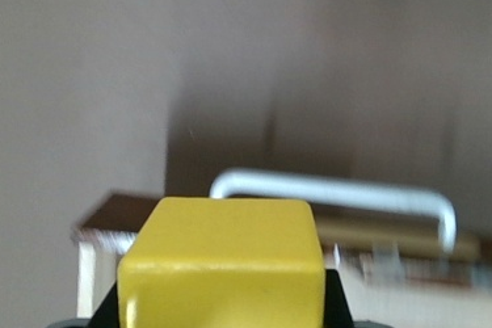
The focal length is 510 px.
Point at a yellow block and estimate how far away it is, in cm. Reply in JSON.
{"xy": [221, 277], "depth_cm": 12.1}
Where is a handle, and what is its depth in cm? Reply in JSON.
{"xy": [335, 192], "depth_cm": 33.2}
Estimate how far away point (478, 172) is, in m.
0.485
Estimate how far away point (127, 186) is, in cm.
49.7
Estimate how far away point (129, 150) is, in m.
0.487
